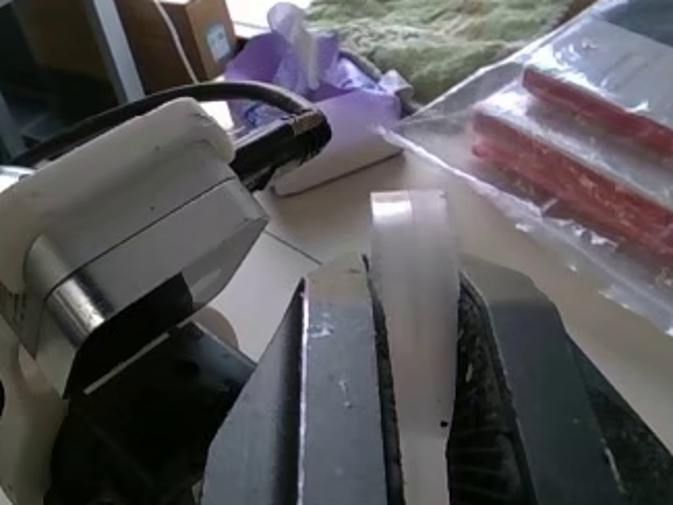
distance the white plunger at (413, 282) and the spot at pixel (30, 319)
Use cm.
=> 8 centimeters
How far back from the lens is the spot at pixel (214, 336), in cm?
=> 19 centimeters
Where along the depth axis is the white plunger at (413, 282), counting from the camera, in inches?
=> 3 inches
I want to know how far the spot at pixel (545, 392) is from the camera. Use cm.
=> 7 centimeters
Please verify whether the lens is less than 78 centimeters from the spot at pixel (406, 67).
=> yep
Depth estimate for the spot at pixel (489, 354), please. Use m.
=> 0.08 meters
